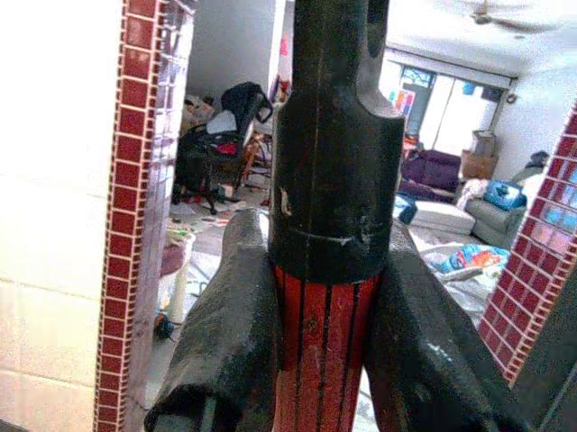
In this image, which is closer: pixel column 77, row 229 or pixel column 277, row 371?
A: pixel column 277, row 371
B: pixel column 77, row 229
A

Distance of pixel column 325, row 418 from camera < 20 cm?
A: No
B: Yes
B

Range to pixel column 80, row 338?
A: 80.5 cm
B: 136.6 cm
A

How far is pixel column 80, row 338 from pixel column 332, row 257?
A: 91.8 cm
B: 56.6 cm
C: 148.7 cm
A

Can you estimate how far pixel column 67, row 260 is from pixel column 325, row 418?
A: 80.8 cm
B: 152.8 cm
A

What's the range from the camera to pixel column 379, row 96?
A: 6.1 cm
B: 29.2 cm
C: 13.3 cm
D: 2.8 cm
A

